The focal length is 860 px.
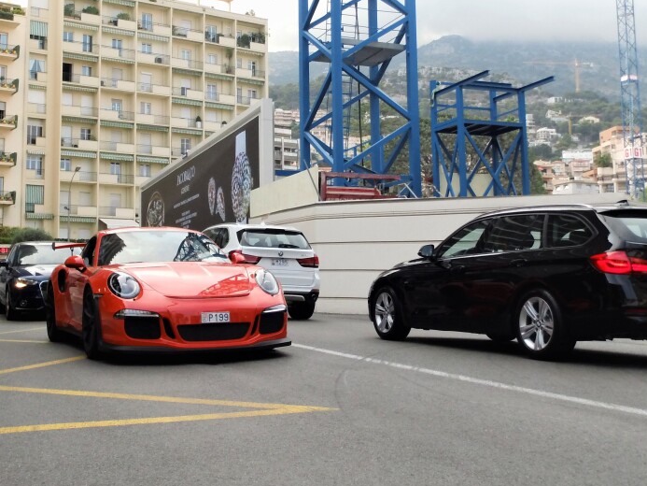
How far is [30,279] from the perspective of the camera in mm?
15992

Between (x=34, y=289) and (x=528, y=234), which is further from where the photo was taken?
(x=34, y=289)

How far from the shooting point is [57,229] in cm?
7754

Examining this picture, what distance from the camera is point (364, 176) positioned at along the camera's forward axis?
2620 centimetres

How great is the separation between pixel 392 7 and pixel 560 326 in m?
28.7

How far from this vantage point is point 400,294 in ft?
34.5

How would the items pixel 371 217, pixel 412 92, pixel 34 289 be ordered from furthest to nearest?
pixel 412 92 → pixel 371 217 → pixel 34 289

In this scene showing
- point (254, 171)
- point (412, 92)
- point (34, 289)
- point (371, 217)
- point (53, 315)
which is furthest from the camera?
point (412, 92)

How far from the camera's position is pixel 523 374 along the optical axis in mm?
7519

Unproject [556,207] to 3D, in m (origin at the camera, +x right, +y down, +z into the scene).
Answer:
(2.31, -0.36, 8.66)

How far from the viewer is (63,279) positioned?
10.4 meters

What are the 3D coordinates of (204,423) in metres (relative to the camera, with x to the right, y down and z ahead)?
(-0.75, 1.13, 5.44)

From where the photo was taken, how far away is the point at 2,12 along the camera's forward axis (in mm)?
75754

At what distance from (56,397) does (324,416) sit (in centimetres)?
223

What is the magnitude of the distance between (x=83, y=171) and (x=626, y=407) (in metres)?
76.9

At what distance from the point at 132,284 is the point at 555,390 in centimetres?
404

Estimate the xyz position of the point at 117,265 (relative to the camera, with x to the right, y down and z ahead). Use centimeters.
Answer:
(-216, 24, 893)

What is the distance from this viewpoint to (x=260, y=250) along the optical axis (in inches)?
582

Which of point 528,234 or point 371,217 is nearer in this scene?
point 528,234

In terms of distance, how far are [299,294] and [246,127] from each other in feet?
48.3

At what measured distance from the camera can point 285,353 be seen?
9.13 meters

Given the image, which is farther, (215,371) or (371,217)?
(371,217)

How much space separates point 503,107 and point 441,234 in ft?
78.1
